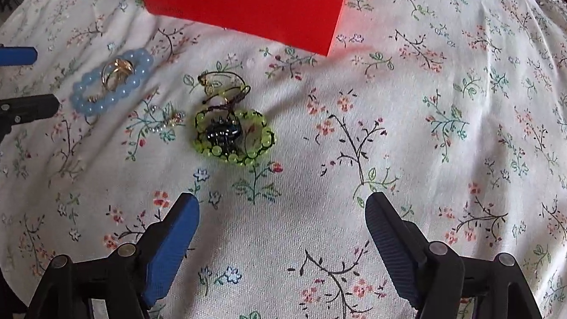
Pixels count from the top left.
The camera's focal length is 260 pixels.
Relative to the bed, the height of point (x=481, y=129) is 0.0 cm.
